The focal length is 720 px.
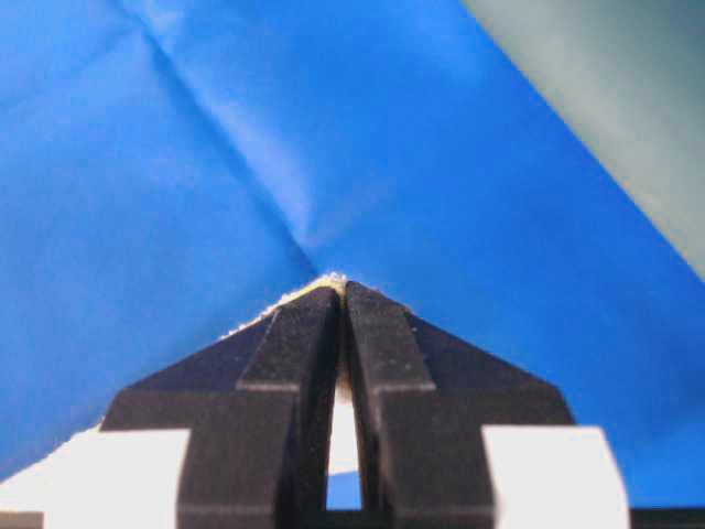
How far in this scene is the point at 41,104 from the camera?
337 mm

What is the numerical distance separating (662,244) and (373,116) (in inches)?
5.21

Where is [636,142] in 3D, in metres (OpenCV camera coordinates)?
(0.117, -0.054, 0.292)

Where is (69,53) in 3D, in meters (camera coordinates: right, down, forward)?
(-0.135, -0.107, 0.347)

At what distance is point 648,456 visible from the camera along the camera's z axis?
0.257 m

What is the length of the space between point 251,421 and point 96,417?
0.729 feet

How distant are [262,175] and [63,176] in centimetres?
9.1

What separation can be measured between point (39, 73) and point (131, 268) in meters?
0.119

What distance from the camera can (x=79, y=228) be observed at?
1.020 ft

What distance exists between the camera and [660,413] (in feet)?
0.859

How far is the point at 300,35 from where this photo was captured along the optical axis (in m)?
0.339

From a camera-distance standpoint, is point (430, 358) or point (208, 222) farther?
point (208, 222)

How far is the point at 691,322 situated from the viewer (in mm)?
273

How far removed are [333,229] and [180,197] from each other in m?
0.070

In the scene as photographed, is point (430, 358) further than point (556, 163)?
No

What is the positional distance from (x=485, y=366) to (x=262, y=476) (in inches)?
1.45

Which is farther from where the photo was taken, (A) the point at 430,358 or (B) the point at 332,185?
(B) the point at 332,185

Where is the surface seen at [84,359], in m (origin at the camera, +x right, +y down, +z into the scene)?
(-0.106, 0.034, 0.289)

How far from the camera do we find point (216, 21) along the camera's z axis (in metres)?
0.346

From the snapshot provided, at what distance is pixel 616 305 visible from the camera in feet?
0.913

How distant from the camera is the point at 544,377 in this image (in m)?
0.270
